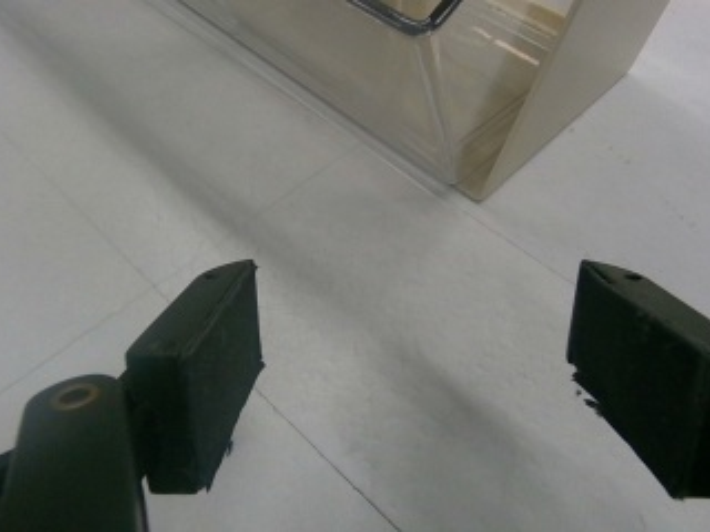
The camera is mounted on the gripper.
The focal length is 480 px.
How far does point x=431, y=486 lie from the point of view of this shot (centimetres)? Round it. 12 centimetres
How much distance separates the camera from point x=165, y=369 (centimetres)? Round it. 6 centimetres
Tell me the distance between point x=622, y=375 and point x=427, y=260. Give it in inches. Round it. 3 inches
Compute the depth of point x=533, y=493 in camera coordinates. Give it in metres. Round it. 0.12 metres
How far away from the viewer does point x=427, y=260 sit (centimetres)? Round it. 16 centimetres
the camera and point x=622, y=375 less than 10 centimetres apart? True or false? true
